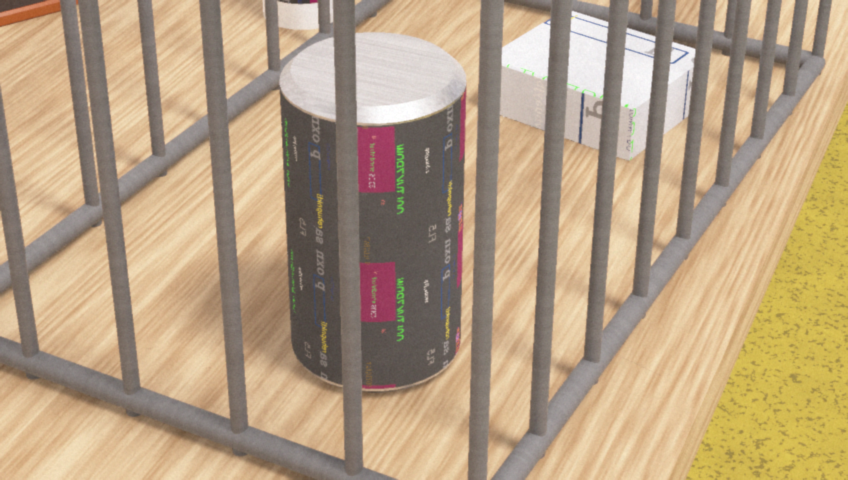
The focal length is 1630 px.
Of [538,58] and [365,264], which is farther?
[538,58]

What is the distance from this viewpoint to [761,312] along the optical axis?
2.06m

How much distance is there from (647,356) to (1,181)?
9.95 inches

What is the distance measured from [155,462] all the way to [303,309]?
3.06 inches

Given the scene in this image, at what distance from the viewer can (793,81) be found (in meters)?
0.79

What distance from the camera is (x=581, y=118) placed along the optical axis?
77.1 centimetres

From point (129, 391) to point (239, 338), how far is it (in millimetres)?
63

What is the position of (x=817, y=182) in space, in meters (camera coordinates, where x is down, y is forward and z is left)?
(-0.082, 2.329, -0.561)

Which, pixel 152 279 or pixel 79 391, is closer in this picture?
pixel 79 391

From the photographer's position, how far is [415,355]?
607 mm

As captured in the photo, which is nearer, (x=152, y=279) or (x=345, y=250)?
(x=345, y=250)

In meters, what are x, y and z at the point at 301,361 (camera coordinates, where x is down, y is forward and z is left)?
(0.046, 0.623, 0.047)

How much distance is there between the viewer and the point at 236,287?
21.54 inches

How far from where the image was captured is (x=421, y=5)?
91.0 centimetres

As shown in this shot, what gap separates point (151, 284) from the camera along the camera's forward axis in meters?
0.68

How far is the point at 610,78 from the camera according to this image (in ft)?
1.81

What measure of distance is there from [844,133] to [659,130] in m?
1.92
